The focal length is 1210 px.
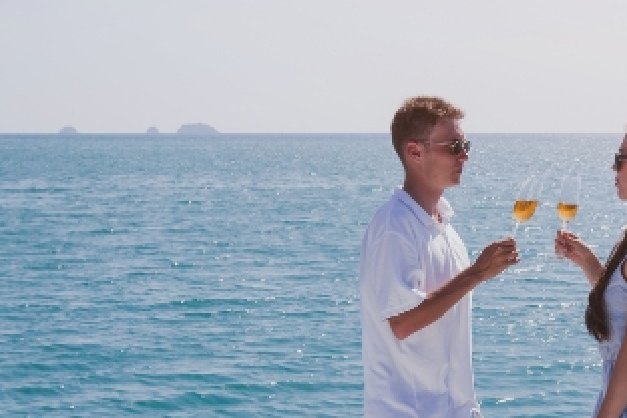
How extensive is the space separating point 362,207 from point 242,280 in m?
25.4

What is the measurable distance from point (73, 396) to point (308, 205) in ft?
130

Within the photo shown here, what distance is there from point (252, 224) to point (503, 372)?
29.0m

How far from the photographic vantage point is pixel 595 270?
3288 mm

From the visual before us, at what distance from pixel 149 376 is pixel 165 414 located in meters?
2.43

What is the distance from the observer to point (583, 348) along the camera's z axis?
2002cm

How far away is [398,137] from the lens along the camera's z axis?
11.2 feet

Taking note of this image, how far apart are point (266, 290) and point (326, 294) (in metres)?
1.60

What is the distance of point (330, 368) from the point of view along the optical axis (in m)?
18.5

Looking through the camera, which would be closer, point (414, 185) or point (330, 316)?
point (414, 185)

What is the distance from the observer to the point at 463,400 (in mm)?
3373

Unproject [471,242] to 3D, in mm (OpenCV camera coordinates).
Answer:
(4620, 973, 35053)

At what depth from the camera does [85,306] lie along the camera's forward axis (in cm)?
2513

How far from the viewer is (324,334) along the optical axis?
2171cm

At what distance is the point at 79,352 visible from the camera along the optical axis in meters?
20.0

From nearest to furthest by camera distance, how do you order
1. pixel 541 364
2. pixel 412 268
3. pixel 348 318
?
1. pixel 412 268
2. pixel 541 364
3. pixel 348 318

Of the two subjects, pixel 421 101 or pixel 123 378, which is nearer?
pixel 421 101

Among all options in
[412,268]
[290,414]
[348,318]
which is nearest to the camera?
[412,268]

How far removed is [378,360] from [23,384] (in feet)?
48.9

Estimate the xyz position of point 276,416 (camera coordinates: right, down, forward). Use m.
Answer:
(-0.47, 2.65, 15.39)

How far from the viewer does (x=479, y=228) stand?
134ft

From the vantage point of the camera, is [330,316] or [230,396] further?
[330,316]

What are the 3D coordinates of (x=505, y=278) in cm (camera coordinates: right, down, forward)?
(510, 185, 3173)
